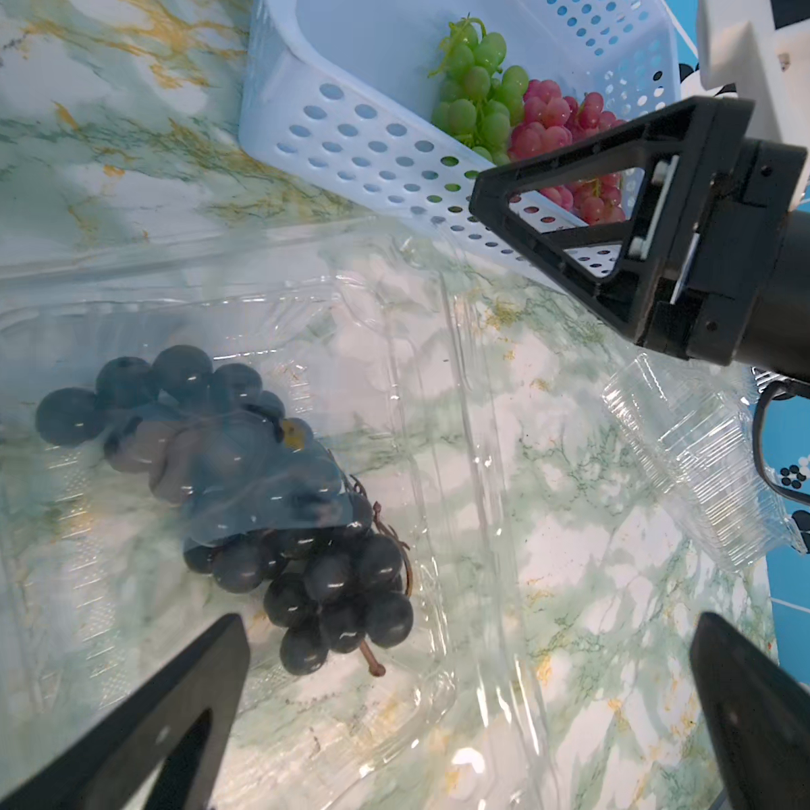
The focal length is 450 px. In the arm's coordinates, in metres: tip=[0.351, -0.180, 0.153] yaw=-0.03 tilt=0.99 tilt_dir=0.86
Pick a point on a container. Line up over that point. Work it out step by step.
Container: at (77, 603)
Going straight down, the gripper lands at: (267, 577)
Error right in the image ≈ -0.051 m
Error up in the image ≈ -0.007 m
Image right, in the arm's axes = (cos(yaw), sin(yaw)) = (cos(-0.03), sin(-0.03)) = (1.000, -0.030)
Image up, in the arm's axes = (-sin(yaw), cos(yaw)) = (0.030, 1.000)
Move = error right × image right + error up × image up = -0.051 × (1.000, -0.030) + (-0.007) × (0.030, 1.000) = (-0.051, -0.005) m
Target = tip + move = (0.351, -0.180) + (-0.051, -0.005) = (0.300, -0.185) m
Distance to move = √((-0.051)² + (-0.005)²) = 0.051 m
Already lined up (within 0.02 m)? 0.051 ≥ 0.02, so no
